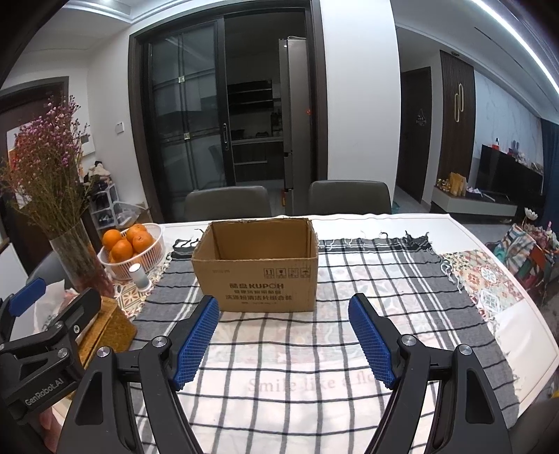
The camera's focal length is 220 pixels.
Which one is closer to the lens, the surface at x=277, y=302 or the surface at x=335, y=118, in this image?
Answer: the surface at x=277, y=302
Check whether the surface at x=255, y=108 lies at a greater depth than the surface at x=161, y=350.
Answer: yes
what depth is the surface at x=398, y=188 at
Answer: roughly 10.9 ft
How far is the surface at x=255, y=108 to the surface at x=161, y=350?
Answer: roughly 12.8 ft
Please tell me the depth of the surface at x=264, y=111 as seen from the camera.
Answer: roughly 10.6 ft
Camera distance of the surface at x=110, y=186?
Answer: roughly 4.6 ft
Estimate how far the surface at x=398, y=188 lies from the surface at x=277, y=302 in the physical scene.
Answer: roughly 12.1 ft
